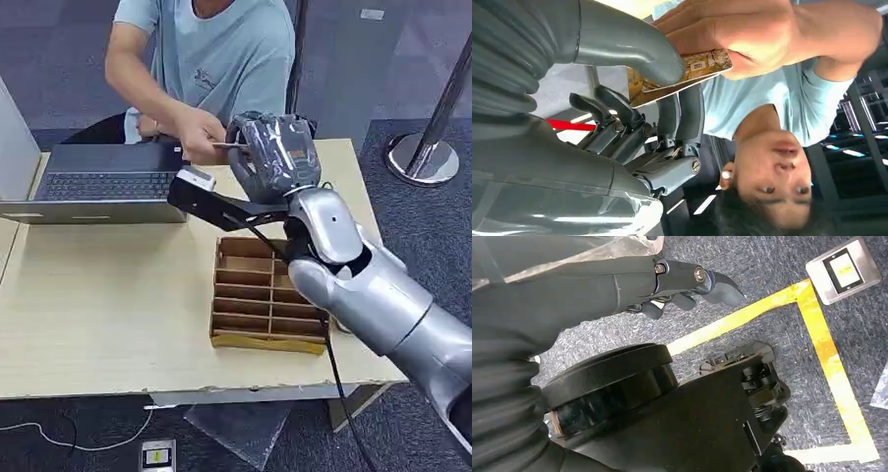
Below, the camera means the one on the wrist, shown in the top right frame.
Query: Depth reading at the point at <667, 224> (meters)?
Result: 3.83
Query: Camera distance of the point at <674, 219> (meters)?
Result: 3.98
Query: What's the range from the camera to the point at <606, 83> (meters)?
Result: 2.76
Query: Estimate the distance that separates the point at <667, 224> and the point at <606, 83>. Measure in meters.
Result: 2.70
